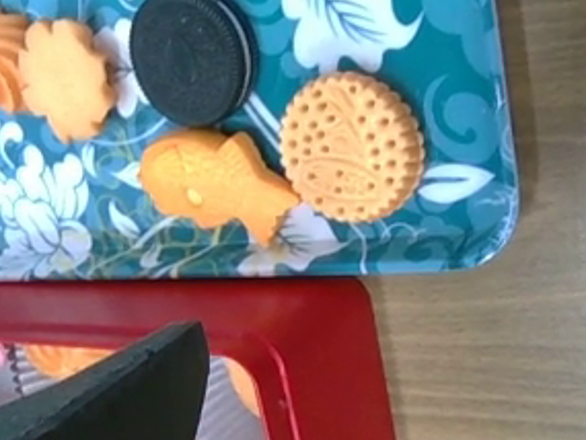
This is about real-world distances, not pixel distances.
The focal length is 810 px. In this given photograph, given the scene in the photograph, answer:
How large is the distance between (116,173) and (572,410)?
0.196 metres

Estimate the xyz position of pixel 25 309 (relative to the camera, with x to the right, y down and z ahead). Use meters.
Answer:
(-0.102, 0.035, 0.331)

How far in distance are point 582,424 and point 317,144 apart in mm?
128

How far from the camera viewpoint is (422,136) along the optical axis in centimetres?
24.9

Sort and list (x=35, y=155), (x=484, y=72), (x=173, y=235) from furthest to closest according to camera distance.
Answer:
1. (x=35, y=155)
2. (x=173, y=235)
3. (x=484, y=72)

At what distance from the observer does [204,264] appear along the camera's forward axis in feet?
1.012

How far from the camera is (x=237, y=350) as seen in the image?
245 millimetres

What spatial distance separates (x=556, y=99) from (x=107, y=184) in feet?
0.610

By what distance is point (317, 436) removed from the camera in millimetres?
257

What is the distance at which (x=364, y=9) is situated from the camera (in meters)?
0.250

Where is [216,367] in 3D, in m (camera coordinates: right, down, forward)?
(-0.029, 0.059, 0.327)

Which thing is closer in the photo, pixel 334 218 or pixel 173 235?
pixel 334 218

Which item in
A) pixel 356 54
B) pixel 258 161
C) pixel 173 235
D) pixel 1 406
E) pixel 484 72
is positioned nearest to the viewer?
pixel 1 406

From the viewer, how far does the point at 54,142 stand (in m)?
0.346

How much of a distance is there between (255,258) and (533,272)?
100 millimetres

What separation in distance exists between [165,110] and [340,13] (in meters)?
0.072

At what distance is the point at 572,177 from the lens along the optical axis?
233mm

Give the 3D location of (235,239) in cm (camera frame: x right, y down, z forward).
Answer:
(-2.1, 0.8, 30.9)

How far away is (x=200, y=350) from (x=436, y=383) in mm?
159

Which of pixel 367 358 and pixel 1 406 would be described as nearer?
pixel 1 406

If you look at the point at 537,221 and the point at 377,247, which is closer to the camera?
the point at 537,221

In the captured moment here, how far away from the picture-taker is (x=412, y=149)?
0.810 feet

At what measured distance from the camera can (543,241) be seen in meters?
0.244
